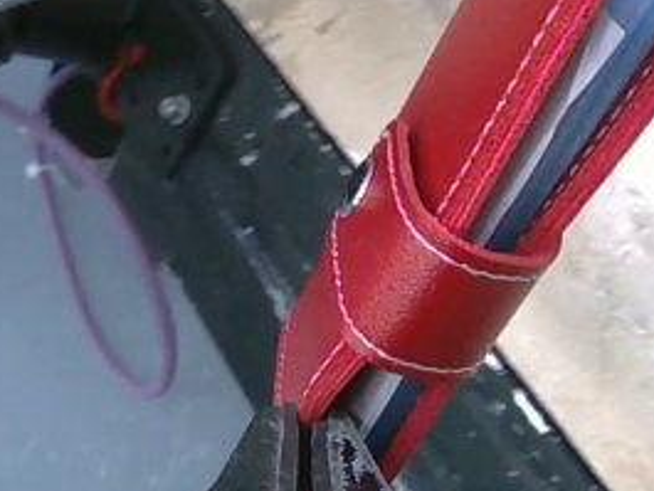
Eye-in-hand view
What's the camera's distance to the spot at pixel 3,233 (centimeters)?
60.3 cm
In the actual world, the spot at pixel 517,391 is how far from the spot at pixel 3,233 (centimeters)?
38.8 cm
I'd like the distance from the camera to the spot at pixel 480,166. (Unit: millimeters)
114 mm
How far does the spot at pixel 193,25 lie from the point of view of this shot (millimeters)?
452 mm
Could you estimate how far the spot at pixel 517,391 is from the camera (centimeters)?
32.6 cm
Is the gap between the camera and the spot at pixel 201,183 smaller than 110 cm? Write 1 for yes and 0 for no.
1
